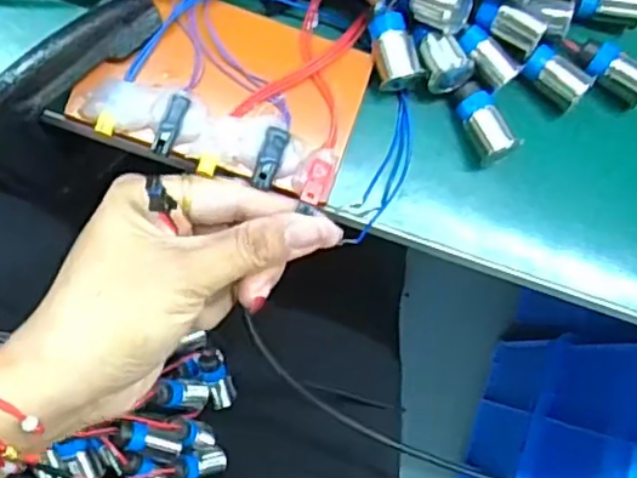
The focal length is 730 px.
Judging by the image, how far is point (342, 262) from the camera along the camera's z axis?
52.0 centimetres

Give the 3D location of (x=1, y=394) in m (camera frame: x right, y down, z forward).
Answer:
(-0.118, 0.058, 0.271)

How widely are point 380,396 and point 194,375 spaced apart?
0.459 ft

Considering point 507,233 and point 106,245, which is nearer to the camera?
point 106,245

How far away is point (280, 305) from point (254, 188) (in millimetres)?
209

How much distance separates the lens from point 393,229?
0.33 m

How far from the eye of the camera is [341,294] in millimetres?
521

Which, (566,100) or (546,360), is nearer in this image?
(566,100)

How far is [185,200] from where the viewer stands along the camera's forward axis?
12.07 inches

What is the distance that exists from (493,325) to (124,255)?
2.815 feet

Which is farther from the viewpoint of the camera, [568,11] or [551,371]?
[551,371]

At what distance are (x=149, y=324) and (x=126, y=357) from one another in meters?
0.01

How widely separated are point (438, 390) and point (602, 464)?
0.40m

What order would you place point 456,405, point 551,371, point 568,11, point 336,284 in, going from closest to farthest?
point 568,11 → point 336,284 → point 551,371 → point 456,405

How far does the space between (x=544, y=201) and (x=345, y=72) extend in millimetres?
108

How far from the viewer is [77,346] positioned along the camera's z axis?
276 millimetres

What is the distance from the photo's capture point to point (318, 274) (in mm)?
518

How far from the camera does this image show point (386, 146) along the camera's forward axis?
33.4cm

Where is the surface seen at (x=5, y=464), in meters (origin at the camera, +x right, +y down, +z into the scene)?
(-0.122, 0.088, 0.284)

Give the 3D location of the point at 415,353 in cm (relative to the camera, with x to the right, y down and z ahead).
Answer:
(14.4, 17.0, 108.1)

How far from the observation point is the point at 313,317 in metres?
0.52

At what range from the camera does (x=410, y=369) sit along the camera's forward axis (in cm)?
108.7

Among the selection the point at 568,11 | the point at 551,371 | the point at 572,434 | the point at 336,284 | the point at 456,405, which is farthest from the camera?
the point at 456,405
